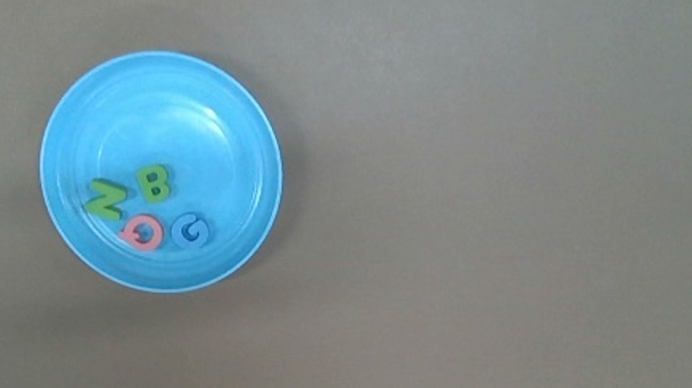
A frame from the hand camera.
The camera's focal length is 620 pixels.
Operator: In the real world, how wide is the blue plate? A rough figure will do.
Robot: around 196 mm
Operator: If I'm looking through this camera, how far away is the blue plate? A rough figure will do.
Robot: around 519 mm
